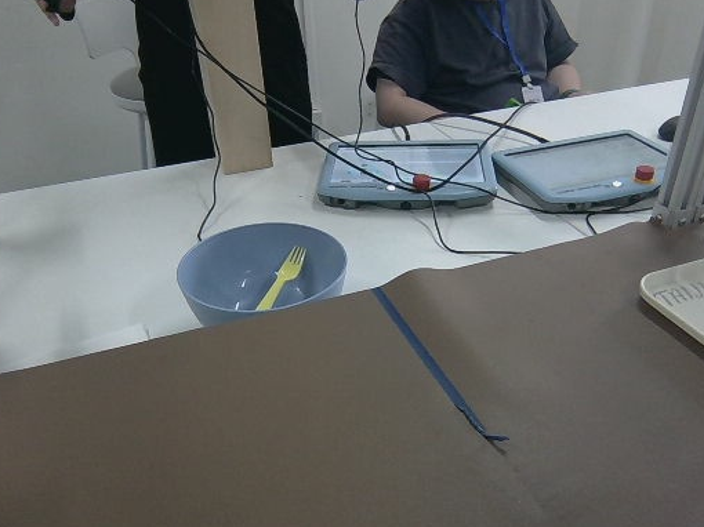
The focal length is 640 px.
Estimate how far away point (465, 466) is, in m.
0.484
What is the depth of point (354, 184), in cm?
104.8
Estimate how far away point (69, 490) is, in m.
0.476
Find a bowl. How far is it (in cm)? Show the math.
Location: (227, 272)
Endpoints: (180, 286), (343, 249)
Span in pixels = sqrt((343 - 180)**2 + (286 - 249)**2) = 167 px
Physical span ~ 19.2 cm
Distance = focal length * physical span / span in pixels = 640 * 19.2 / 167 = 73.6 cm
